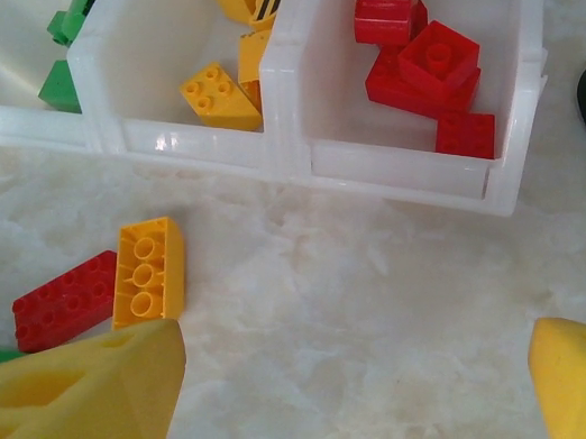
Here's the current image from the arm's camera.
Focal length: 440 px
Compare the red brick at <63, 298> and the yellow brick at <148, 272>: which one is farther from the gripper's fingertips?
red brick
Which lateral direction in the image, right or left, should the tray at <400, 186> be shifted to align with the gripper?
left
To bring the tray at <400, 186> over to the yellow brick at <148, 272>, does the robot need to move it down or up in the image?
down
